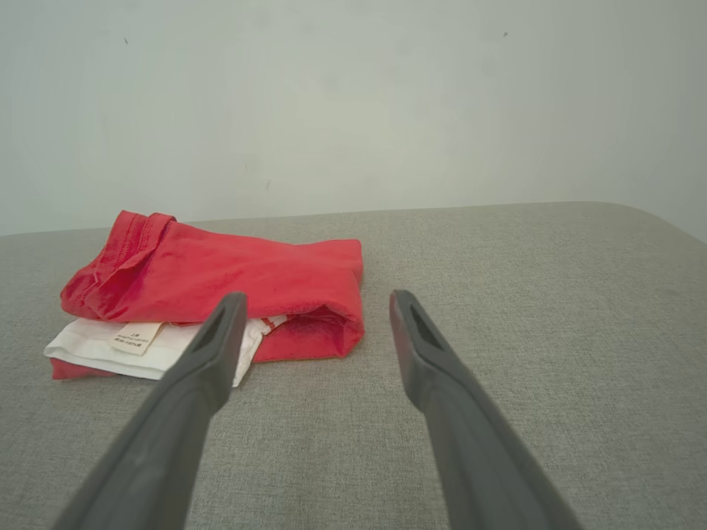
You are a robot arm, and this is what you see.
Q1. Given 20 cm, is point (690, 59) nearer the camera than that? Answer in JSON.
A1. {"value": false}

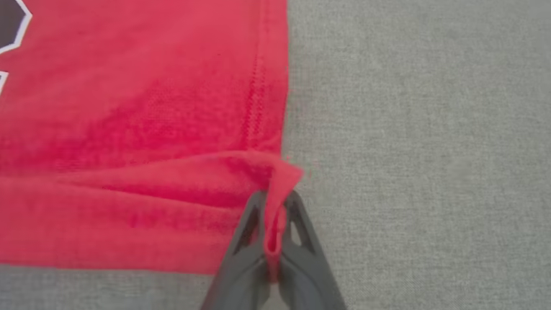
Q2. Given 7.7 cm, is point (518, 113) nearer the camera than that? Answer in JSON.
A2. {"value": false}

